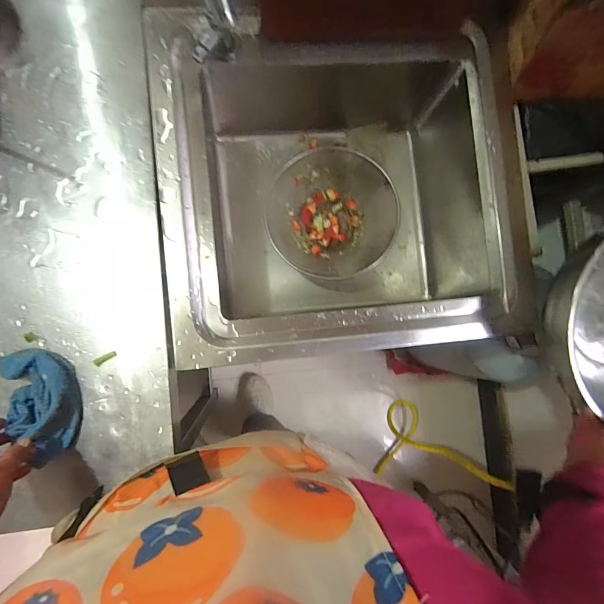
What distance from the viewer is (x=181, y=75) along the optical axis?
0.565 metres

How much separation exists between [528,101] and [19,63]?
0.806 metres

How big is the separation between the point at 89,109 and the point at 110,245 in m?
0.204

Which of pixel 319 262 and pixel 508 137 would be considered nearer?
pixel 508 137

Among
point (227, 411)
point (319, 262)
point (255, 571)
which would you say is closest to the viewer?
point (255, 571)

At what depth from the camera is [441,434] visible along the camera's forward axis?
1430 millimetres

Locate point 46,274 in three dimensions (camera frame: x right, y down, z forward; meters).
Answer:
(-0.372, -0.040, 0.518)

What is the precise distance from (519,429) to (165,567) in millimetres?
1340

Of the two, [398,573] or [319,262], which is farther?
[319,262]

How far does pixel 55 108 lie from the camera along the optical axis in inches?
20.93

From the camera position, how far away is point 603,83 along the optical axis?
0.626m

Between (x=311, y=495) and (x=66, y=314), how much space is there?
1.500ft

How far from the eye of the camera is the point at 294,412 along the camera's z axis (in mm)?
1350

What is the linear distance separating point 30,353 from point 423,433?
1356 mm

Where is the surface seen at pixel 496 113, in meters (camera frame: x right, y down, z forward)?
(0.318, -0.310, 0.616)

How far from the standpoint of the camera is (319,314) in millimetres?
578

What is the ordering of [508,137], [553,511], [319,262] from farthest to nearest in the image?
[319,262] → [508,137] → [553,511]

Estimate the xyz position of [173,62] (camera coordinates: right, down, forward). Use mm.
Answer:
(-198, -367, 563)

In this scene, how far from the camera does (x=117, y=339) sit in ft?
1.735

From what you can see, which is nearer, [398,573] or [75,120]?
[398,573]

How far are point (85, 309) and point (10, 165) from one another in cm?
23.0

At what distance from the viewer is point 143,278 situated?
0.540 m

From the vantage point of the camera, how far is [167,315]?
54.1cm
